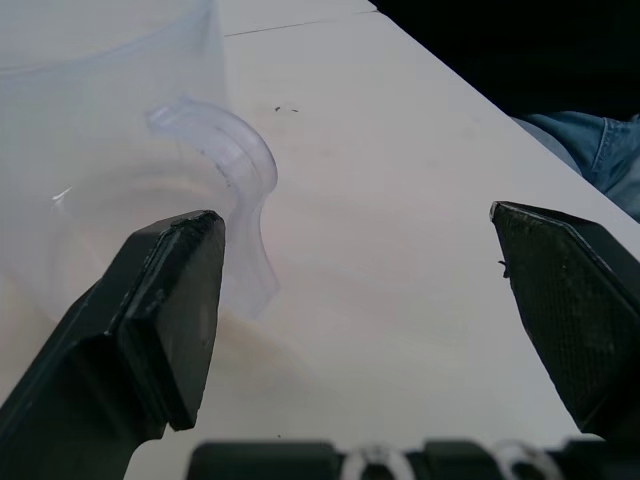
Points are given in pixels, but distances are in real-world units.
The point at [273, 372] lies at a distance from the point at [202, 382] of about 55 millimetres.
The z-distance from the camera to the point at [47, 351] is 54 millimetres.
Between the point at [596, 350] and the point at [483, 104], the more distant from the lens is the point at [483, 104].
The estimated depth of the point at [202, 382] from the camera is 76 millimetres.
